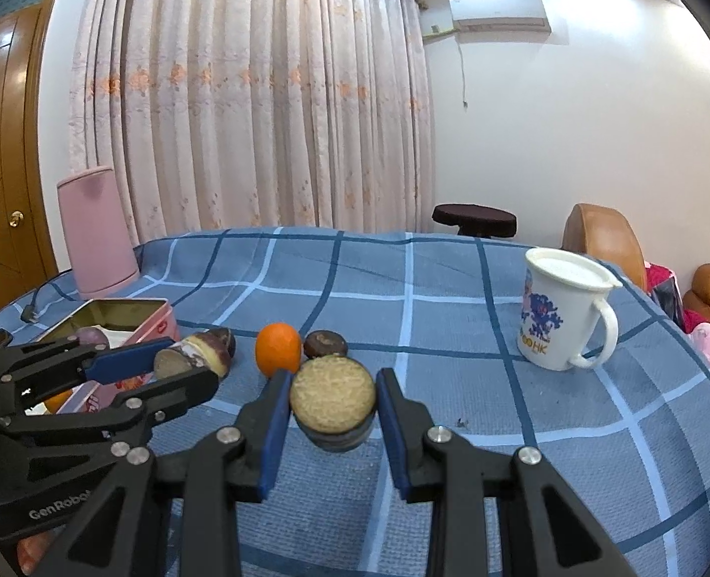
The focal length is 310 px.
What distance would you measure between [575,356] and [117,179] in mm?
1294

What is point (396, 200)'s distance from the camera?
2.19 meters

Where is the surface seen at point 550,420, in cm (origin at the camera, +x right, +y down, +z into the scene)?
(15.7, 10.1, 18.9)

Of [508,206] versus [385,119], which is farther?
[508,206]

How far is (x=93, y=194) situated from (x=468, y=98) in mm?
2596

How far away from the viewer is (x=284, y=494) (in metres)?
0.15

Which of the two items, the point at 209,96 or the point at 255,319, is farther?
the point at 209,96

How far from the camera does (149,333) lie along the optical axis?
24.1 centimetres

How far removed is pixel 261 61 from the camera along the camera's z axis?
1.11m

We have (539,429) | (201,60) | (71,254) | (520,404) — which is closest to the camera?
(539,429)

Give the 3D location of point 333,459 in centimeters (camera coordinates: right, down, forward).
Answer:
(-1.2, 11.0, 17.4)

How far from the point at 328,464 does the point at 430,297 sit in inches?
9.84

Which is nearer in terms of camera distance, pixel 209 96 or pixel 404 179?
pixel 209 96

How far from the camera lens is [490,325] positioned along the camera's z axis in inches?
12.61

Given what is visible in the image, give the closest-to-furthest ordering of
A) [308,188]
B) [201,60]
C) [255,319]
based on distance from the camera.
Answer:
[255,319] → [201,60] → [308,188]

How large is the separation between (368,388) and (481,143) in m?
2.60

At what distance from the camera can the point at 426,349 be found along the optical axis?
0.28m

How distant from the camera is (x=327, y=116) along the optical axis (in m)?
1.49

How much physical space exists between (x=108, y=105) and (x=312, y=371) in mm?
1234

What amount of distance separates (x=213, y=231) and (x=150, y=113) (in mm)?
818

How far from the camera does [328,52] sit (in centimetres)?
133.9

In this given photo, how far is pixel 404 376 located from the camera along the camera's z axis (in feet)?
0.81

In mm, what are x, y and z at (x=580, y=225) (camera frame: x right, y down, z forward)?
(1013, -290, 1077)
